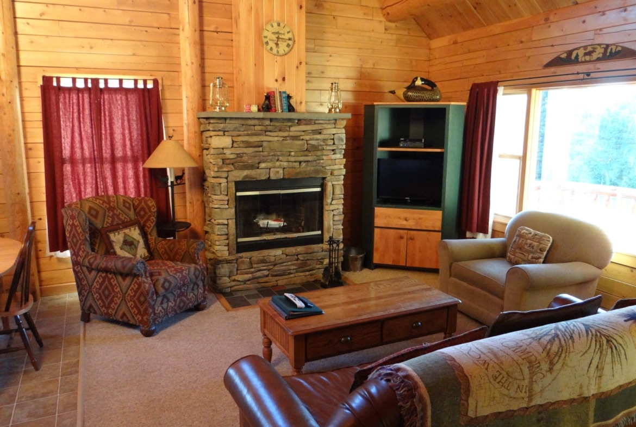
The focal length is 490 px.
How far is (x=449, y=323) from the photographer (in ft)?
10.4

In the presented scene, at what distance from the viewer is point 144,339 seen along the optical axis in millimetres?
3582

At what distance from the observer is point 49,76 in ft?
13.3

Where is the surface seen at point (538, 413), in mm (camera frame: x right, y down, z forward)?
(704, 639, 1561)

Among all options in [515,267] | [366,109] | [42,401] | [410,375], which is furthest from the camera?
[366,109]

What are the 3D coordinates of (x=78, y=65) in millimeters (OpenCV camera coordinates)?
(-2052, -1272, 4188)

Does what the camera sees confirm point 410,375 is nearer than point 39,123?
Yes

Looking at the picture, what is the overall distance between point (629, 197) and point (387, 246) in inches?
89.4

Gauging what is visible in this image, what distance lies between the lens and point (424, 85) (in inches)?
199

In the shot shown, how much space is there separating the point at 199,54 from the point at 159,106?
612 millimetres

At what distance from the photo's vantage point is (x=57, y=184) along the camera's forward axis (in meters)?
4.21

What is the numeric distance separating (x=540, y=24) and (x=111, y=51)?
3790 mm

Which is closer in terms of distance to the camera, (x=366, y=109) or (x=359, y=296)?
(x=359, y=296)

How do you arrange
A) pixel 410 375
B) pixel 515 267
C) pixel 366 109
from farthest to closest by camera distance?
1. pixel 366 109
2. pixel 515 267
3. pixel 410 375

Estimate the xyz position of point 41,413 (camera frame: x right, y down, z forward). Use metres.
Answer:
(-1.53, 1.11, 2.71)

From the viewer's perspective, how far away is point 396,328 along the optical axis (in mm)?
2949

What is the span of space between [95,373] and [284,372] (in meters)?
1.19

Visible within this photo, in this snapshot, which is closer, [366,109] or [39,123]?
[39,123]

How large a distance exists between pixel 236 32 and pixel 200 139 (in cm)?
105

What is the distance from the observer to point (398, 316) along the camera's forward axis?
2.93 meters

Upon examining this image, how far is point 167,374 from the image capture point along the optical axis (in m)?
3.08

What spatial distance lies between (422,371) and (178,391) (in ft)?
6.41

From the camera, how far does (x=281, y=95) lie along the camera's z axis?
457 cm
